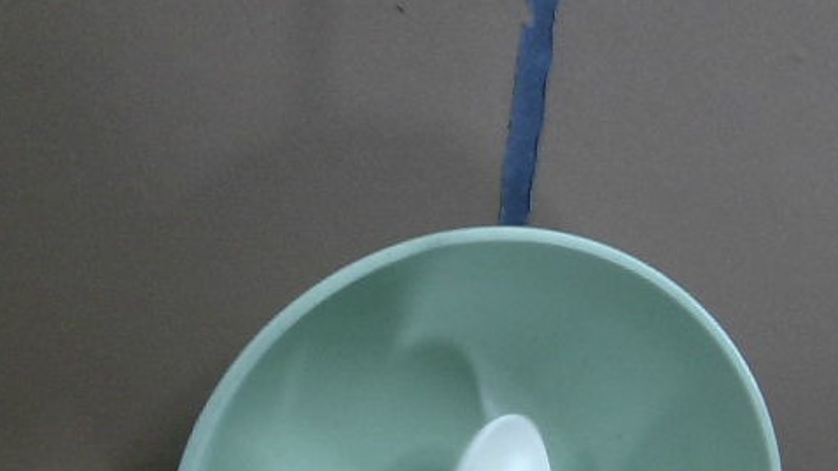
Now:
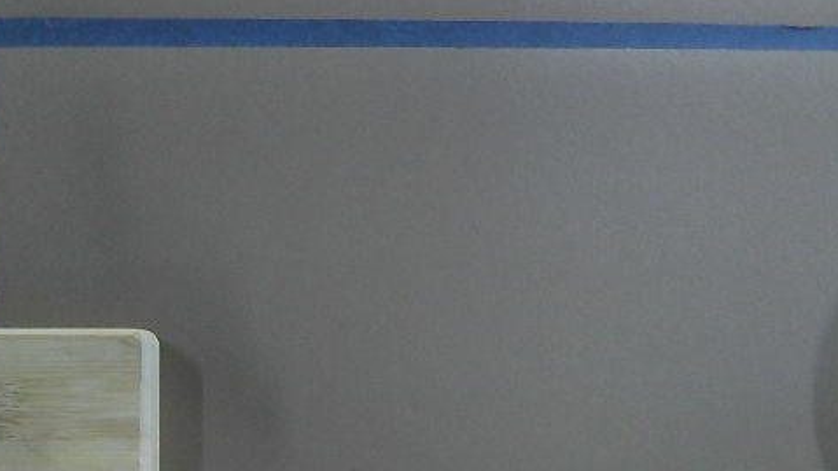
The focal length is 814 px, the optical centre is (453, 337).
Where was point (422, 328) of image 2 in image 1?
out of view
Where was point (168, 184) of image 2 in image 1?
out of view
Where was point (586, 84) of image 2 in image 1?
out of view
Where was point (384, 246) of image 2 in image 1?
out of view
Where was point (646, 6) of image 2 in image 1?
out of view
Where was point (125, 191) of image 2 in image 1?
out of view
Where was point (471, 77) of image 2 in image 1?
out of view
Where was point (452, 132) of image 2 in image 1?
out of view
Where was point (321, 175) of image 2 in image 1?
out of view
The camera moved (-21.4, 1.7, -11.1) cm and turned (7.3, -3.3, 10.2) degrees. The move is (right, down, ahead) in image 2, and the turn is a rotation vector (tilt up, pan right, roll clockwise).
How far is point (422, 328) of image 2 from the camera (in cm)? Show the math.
Same point in image 1: out of view, so can't triangulate
Depth by eye ≈ 29.4 cm
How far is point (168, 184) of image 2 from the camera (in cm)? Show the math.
Same point in image 1: out of view, so can't triangulate
Depth by eye ≈ 28.1 cm
